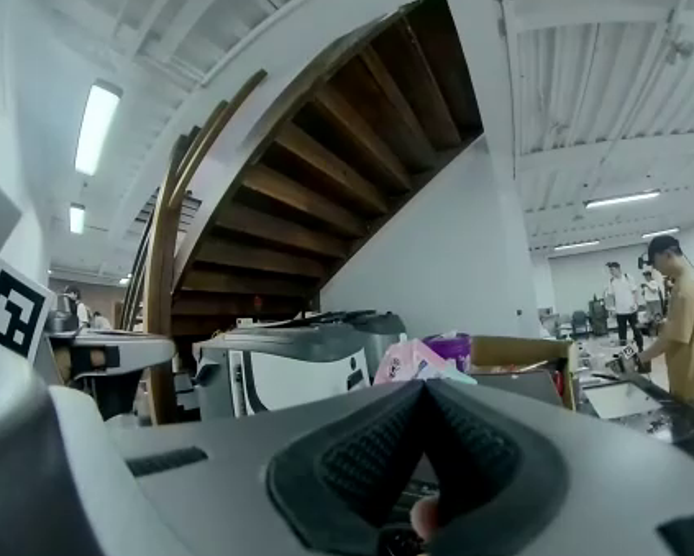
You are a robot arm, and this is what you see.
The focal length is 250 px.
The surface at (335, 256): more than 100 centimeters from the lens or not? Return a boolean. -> true
